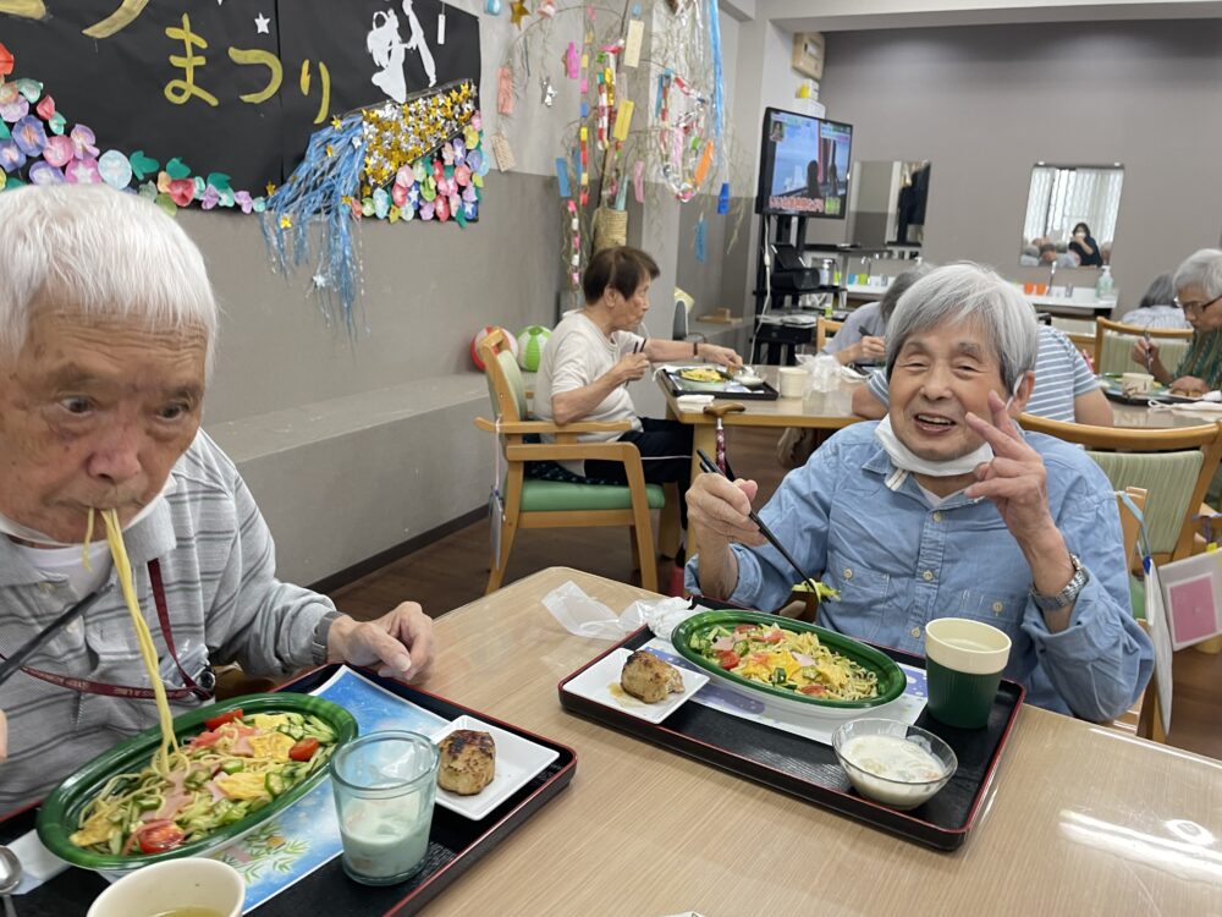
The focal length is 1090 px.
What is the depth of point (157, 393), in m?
0.775
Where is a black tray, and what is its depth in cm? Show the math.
Position in the image: (819, 761)
Edges: (562, 706), (987, 783)
Size in pixels = √((987 − 562)² + (783 − 706)²) = 432 px
Actual size ≈ 34.0 cm
Depth = focal length × actual size / size in pixels = 1090 × 34.0 / 432 = 85.8 cm
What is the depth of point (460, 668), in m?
1.000
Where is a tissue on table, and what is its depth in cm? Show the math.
Position in the image: (607, 620)
Edges: (544, 607), (695, 613)
Size in pixels = √((695 − 544)² + (613 − 607)²) = 151 px
Actual size ≈ 15.2 cm
Depth = focal length × actual size / size in pixels = 1090 × 15.2 / 151 = 109.7 cm
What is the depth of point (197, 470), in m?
0.988
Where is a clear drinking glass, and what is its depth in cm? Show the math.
Position in the image: (385, 803)
Edges: (378, 884), (391, 731)
Size in pixels = √((391 − 378)² + (884 − 731)²) = 154 px
Actual size ≈ 10.1 cm
Depth = focal length × actual size / size in pixels = 1090 × 10.1 / 154 = 71.5 cm
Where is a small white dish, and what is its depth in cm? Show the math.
Position in the image: (623, 701)
Edges: (566, 684), (694, 693)
Size in pixels = √((694 − 566)² + (693 − 684)²) = 128 px
Actual size ≈ 11.0 cm
Depth = focal length × actual size / size in pixels = 1090 × 11.0 / 128 = 93.7 cm
